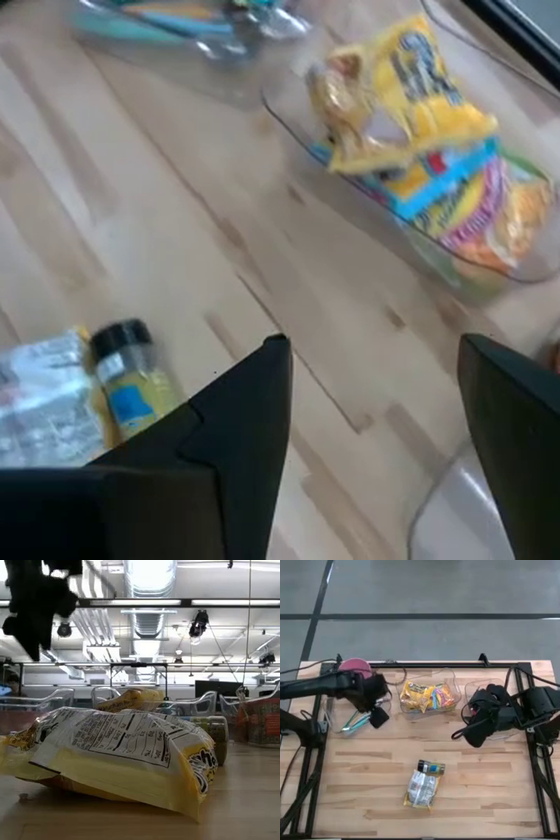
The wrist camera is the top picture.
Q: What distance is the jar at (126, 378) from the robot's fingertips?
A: 30.5 centimetres
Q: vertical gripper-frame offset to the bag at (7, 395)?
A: 14.8 centimetres down
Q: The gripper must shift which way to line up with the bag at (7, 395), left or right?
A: left
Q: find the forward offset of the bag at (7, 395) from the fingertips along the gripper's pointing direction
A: 21.0 centimetres
